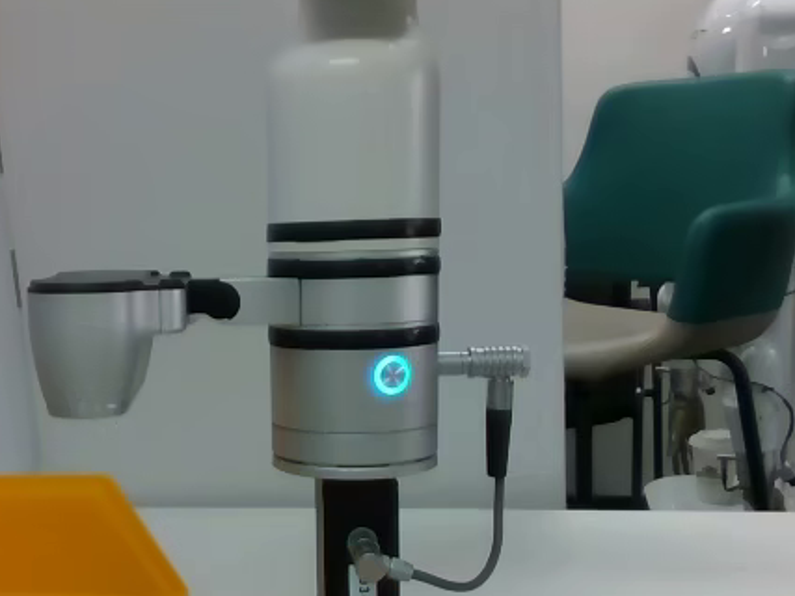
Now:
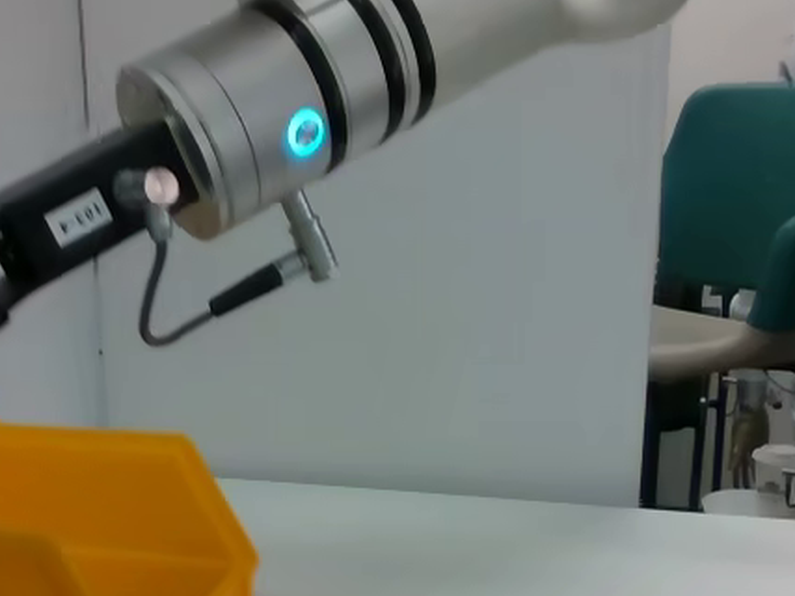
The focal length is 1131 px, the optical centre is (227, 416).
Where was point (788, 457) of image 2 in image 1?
[722, 441]
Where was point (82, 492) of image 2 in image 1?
[9, 539]
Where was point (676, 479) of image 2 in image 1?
[617, 469]
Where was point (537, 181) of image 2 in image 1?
[443, 198]
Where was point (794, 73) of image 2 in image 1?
[701, 68]
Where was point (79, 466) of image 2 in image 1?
[3, 513]
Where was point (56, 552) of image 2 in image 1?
out of view
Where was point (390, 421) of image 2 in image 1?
hidden
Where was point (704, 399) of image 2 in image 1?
[640, 389]
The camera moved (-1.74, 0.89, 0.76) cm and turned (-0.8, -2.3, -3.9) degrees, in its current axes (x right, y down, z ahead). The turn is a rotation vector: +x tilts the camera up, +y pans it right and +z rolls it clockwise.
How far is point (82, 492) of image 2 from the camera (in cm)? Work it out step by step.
Same point in image 1: (9, 539)
Lens distortion: small
With the camera's turn undone = (9, 539) rotated by (0.8, 2.3, 3.9) degrees = (49, 509)
Disparity in x = 49 - 82 = -33 px
Pixels from centre = 49 - 227 = -178 px
Depth = (focal length * move right - pixels from centre * move ahead) / disparity = (1131 * (-1.74) - (-178) * 0.76) / (-33) = (-1967.94 - (-135.28)) / (-33) = -1832.66 / (-33) = 55.5 cm
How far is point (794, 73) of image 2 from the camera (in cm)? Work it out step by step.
Same point in image 1: (701, 68)
Lens distortion: small
With the camera's turn undone = (701, 68) rotated by (0.8, 2.3, 3.9) degrees = (781, 79)
Disparity in x = 781 - 794 = -13 px
Pixels from centre = 781 - 227 = 554 px
Depth = (focal length * move right - pixels from centre * move ahead) / disparity = (1131 * (-1.74) - 554 * 0.76) / (-13) = (-1967.94 - 421.04) / (-13) = -2388.98 / (-13) = 183.8 cm
